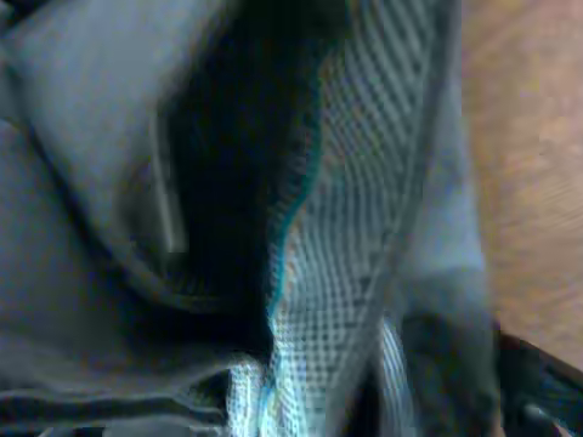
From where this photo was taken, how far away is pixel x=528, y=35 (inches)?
3.3 inches
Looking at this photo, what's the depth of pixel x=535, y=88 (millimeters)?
85 millimeters
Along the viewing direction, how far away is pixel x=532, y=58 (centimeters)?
8.4 centimeters
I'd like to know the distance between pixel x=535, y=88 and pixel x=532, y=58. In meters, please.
0.006 meters
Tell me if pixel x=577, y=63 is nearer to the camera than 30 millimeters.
No
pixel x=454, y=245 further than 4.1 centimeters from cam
Yes
